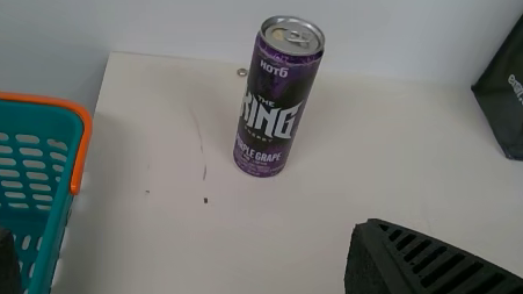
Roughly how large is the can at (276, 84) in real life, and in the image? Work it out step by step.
Actual span ≈ 15.3 cm
Opposite edges: (247, 172), (298, 19)
Apparent span = √((298 − 247)² + (172 − 19)²) = 161 px
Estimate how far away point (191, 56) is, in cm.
57.3
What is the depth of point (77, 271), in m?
0.388
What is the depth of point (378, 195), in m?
0.471
